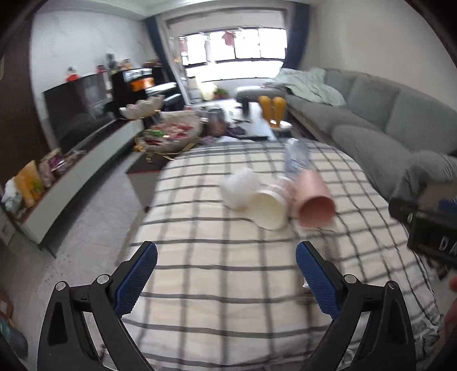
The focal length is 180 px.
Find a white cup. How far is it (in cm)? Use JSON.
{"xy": [238, 185], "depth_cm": 31.7}
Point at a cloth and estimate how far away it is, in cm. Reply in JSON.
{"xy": [214, 256], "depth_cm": 26.8}
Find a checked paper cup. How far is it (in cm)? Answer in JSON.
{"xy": [271, 206], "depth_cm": 27.6}
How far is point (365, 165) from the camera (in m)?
0.695
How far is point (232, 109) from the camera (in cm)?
137.3
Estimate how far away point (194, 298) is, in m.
0.213
